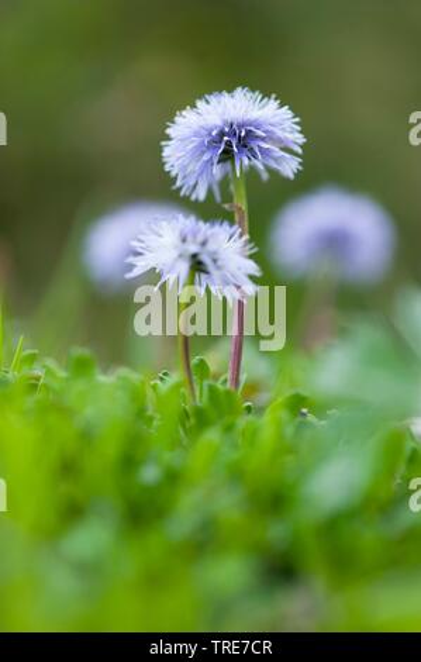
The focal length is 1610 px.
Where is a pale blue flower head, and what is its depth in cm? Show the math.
Position in the image: (231, 140)
Edges: (164, 157), (299, 124)
Apparent size = sqrt((299 - 164)^2 + (157 - 124)^2) = 139 px
True size: about 1.5 cm
Distance = focal length * true size / apparent size = 1610 * 1.5 / 139 = 17.4 cm
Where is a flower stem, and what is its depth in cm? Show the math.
Position in the image: (240, 303)
Edges: (234, 388), (242, 171)
Apparent size = sqrt((242 - 234)^2 + (388 - 171)^2) = 217 px
True size: about 2.3 cm
Distance = focal length * true size / apparent size = 1610 * 2.3 / 217 = 17.1 cm
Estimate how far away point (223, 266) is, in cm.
16.4
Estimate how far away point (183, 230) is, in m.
0.164
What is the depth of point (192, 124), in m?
0.175
